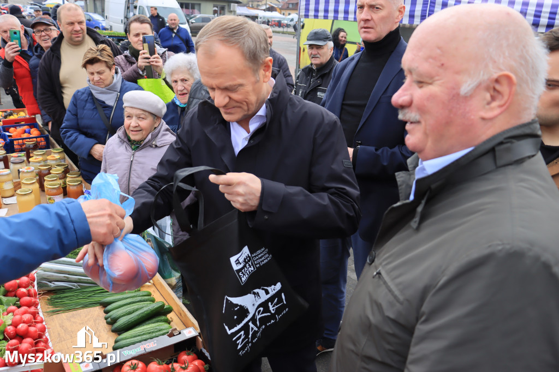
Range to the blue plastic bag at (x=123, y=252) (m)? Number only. 1.32
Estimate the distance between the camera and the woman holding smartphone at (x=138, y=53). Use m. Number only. 2.97
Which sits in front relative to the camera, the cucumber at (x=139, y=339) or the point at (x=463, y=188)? point at (x=463, y=188)
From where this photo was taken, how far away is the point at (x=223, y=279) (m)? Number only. 1.26
